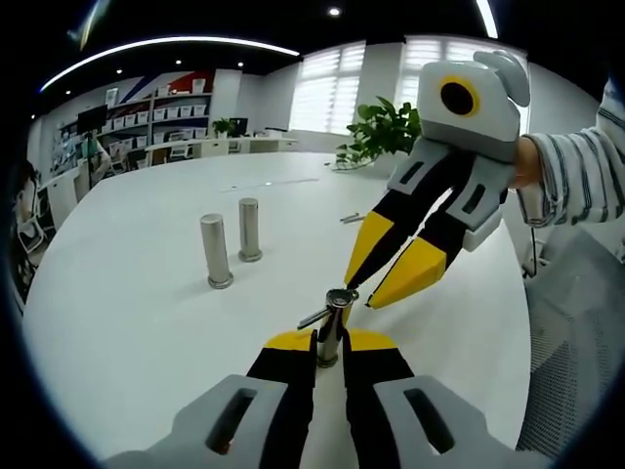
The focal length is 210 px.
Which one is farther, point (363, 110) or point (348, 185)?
point (363, 110)

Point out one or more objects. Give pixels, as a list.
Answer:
- thin cotter pin (314, 316)

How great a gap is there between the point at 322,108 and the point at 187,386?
12.943 feet

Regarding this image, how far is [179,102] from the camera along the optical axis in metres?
2.981

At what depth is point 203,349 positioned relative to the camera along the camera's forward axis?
0.369 feet

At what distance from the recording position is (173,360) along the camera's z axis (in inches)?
3.76

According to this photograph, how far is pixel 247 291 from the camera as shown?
0.173 m

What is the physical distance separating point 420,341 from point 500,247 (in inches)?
16.38

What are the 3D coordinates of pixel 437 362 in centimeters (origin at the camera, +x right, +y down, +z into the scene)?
(9.0, 10.0, 12.8)

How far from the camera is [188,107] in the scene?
321.9cm

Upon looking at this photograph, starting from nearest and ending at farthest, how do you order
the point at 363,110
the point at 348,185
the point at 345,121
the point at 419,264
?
the point at 419,264, the point at 348,185, the point at 363,110, the point at 345,121

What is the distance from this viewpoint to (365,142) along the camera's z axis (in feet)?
2.584

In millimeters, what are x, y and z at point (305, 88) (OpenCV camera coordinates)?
(-429, -3017, 3368)

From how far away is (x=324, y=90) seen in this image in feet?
10.080

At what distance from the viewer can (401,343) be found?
145 millimetres

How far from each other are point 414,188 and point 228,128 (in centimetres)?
342.5

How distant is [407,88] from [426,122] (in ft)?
9.501

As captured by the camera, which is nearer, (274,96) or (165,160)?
(165,160)
